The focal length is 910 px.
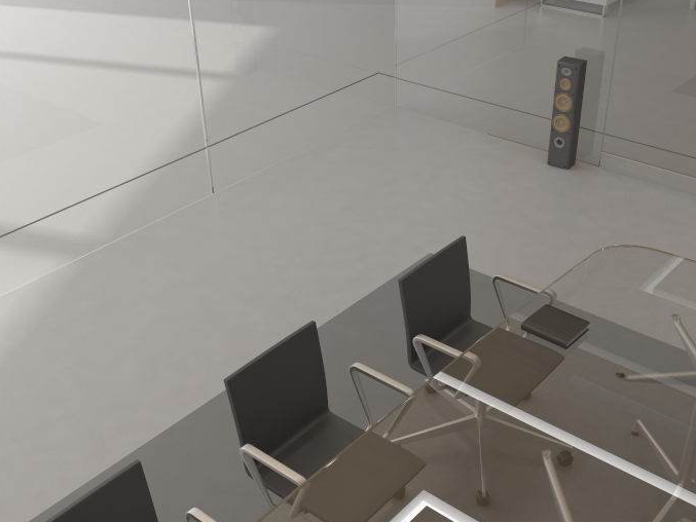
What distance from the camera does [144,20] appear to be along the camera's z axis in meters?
4.97

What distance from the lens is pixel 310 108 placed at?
6.24 meters

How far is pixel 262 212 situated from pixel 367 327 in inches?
54.5

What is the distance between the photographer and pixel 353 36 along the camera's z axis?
6.33 meters

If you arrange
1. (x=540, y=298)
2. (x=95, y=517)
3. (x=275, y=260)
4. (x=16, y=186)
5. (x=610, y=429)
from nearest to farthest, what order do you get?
(x=95, y=517)
(x=610, y=429)
(x=540, y=298)
(x=16, y=186)
(x=275, y=260)

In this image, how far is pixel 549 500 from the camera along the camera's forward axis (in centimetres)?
253

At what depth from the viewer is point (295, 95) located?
608cm

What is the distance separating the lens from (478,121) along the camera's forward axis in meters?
6.50

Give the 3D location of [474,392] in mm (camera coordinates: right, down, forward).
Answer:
(409, 424, 2940)

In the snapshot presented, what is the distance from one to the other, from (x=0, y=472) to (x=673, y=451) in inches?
103

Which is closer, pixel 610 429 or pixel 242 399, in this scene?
pixel 610 429

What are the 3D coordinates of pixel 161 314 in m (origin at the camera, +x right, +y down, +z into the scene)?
(-0.95, 0.28, 4.65)

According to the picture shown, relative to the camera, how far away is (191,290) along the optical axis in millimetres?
4841

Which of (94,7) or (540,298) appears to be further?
(94,7)

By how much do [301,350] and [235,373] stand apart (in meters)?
0.30

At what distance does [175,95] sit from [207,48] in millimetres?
340

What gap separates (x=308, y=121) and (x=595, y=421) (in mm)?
3900

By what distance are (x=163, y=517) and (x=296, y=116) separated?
3340 millimetres

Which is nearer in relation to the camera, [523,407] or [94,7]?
[523,407]

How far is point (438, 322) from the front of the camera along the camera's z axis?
11.9ft

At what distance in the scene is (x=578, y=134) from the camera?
19.4ft

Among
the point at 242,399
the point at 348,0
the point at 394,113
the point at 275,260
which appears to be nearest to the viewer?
the point at 242,399

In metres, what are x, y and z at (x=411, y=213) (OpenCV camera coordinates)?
(0.39, -0.29, 5.51)
